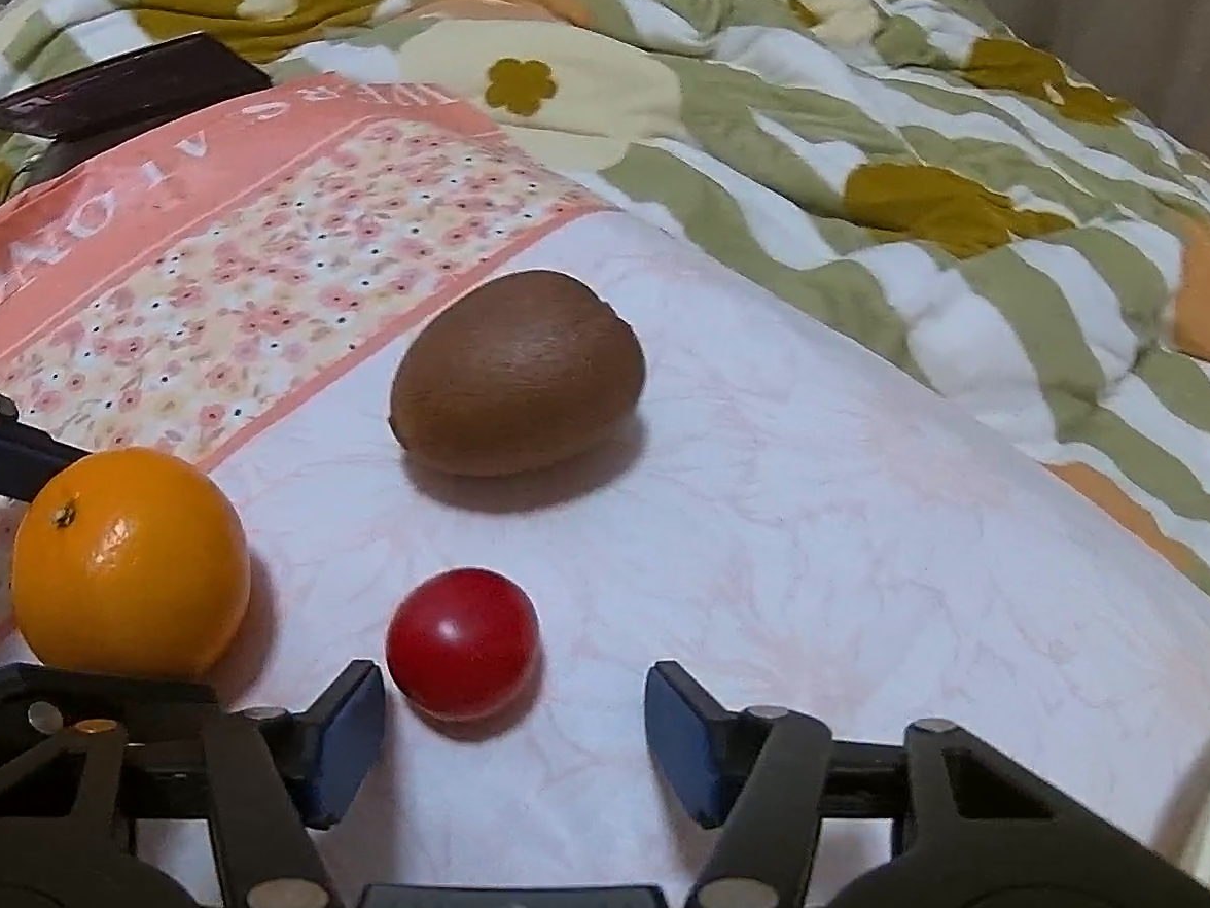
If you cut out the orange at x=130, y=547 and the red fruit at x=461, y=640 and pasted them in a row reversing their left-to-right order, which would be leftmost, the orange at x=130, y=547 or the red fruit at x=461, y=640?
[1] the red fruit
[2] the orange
[1]
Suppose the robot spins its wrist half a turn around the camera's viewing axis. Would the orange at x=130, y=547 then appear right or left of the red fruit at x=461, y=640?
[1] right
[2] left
[1]
